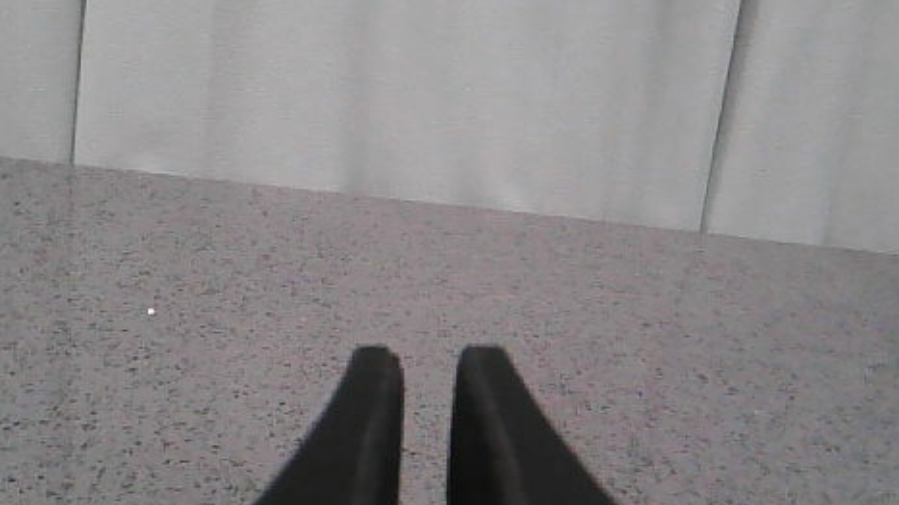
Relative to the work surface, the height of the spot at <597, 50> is 117mm.
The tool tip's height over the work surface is 162mm.
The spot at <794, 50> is 135mm above the work surface.
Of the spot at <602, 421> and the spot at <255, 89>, the spot at <255, 89> is higher.
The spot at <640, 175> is 33mm above the work surface.
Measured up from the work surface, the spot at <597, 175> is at 29mm.
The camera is 228mm above the work surface.
